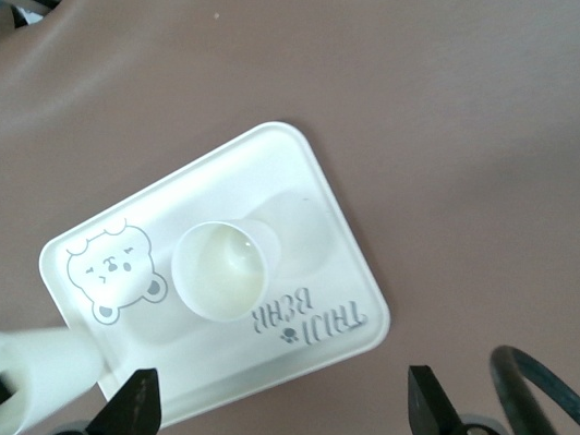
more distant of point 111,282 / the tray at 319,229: Point 111,282.
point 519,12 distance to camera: 321 millimetres.
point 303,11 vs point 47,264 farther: Point 47,264.
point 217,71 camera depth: 382 millimetres.
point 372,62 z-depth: 351 millimetres.
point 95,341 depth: 451 millimetres.
